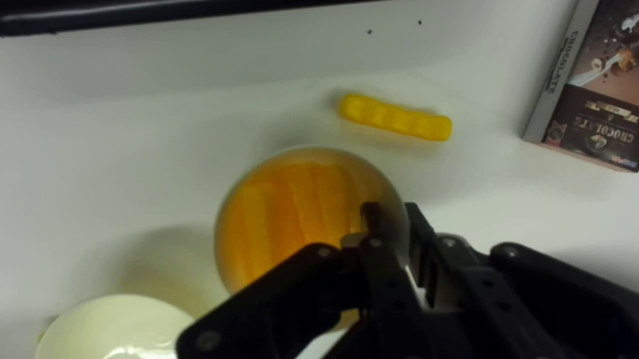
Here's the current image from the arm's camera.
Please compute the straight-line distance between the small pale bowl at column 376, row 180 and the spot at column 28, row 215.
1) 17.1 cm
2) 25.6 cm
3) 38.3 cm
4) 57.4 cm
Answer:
1) 17.1 cm
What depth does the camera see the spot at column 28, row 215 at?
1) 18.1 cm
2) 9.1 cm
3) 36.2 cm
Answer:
1) 18.1 cm
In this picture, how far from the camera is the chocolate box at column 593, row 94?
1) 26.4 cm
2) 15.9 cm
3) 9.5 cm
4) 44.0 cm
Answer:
2) 15.9 cm
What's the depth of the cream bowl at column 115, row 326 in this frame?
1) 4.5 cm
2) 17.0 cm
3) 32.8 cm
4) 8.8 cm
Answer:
2) 17.0 cm
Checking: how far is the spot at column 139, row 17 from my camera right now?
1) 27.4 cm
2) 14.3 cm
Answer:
2) 14.3 cm
